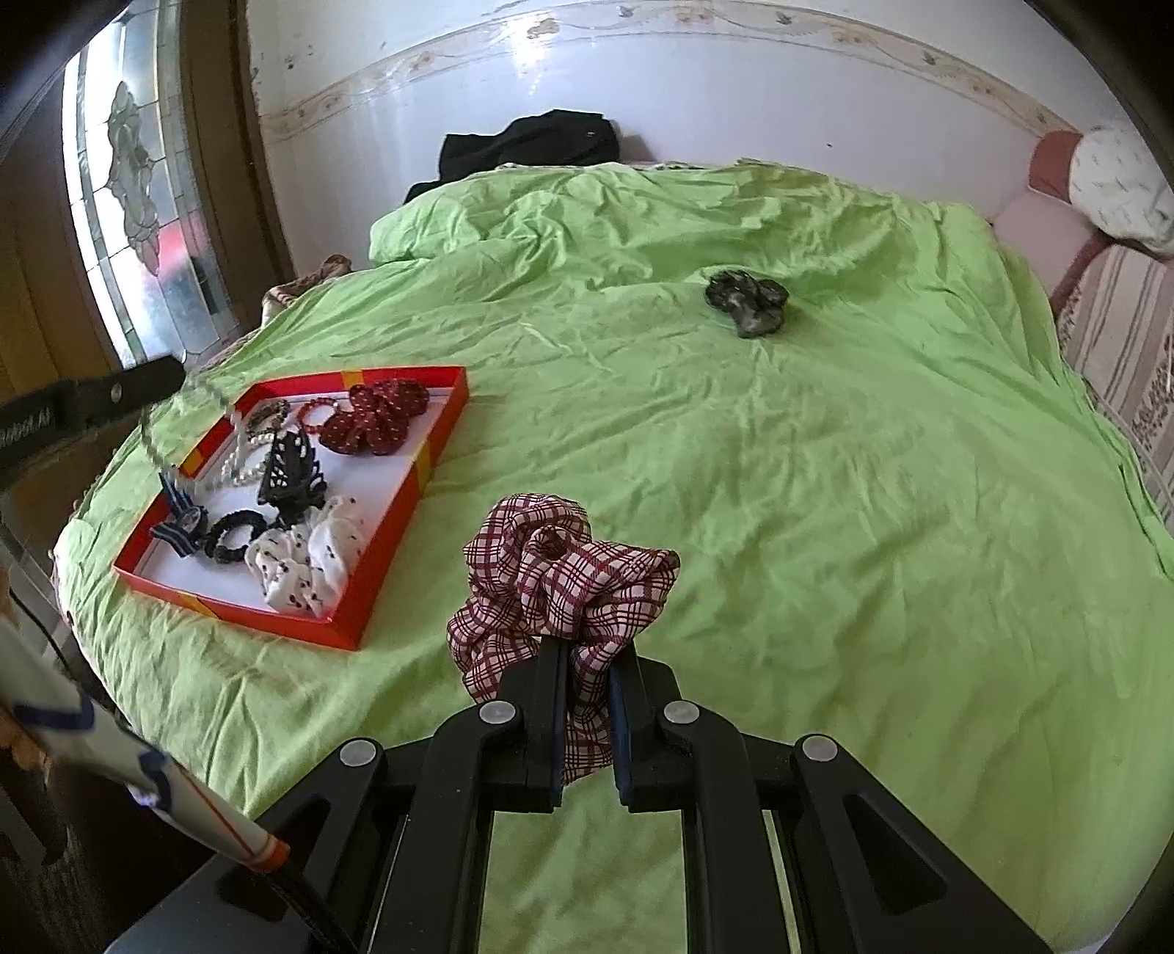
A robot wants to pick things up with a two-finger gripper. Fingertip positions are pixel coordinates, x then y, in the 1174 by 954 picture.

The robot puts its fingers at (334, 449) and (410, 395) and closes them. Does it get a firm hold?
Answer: No

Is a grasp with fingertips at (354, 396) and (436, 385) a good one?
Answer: No

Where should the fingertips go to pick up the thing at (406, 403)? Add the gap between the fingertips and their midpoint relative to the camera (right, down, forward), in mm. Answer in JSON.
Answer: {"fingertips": [[349, 407], [413, 424]], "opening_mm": 85, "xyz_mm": [-171, -77, 352]}

